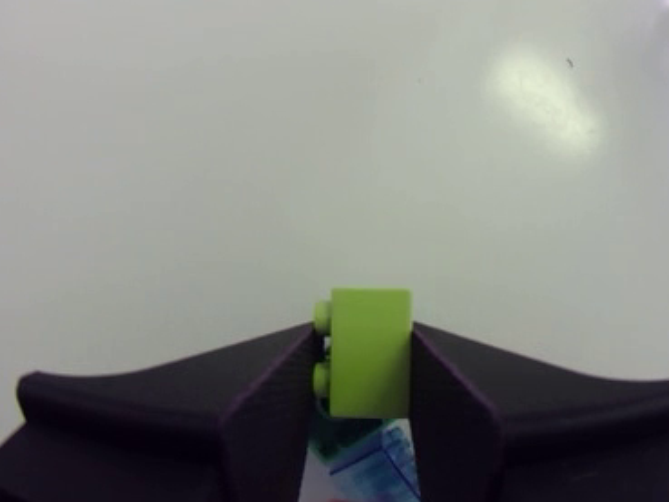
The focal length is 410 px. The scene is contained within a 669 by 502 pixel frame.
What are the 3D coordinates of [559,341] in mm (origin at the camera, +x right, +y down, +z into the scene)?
(85, 36, 138)

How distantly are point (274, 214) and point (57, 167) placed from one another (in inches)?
5.00

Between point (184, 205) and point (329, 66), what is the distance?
0.087 metres

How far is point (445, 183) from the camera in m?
0.153

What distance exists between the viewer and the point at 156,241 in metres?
0.163

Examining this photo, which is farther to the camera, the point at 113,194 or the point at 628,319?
the point at 113,194

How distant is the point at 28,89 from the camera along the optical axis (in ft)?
0.631

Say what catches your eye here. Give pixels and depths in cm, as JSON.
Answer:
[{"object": "lime brick", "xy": [372, 352], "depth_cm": 10.0}]

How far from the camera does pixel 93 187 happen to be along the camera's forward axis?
0.172 metres

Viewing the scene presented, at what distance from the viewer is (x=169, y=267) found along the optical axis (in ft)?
0.526

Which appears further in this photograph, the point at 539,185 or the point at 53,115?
the point at 53,115

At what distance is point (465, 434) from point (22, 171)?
243 mm

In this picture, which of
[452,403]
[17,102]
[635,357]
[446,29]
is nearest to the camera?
[452,403]

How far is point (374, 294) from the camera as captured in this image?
101 millimetres

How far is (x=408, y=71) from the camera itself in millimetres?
163

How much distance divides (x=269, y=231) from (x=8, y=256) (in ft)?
0.508

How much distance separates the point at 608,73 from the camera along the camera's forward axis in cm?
15.3

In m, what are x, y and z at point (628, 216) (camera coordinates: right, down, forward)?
(0.124, -0.012, 0.142)
